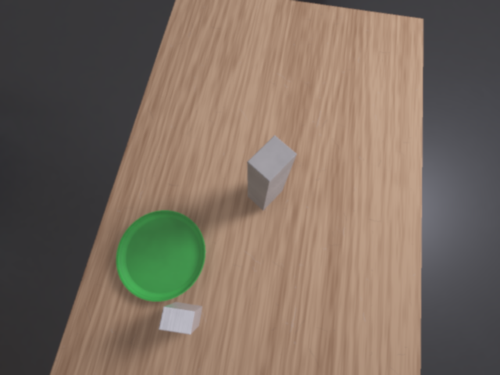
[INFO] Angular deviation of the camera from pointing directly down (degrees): 17
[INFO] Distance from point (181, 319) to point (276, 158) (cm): 25.1
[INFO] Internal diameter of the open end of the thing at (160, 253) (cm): 14.3
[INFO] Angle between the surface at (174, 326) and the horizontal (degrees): 0
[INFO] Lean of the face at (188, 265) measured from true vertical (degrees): 90
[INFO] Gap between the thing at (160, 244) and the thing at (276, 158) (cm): 10.1
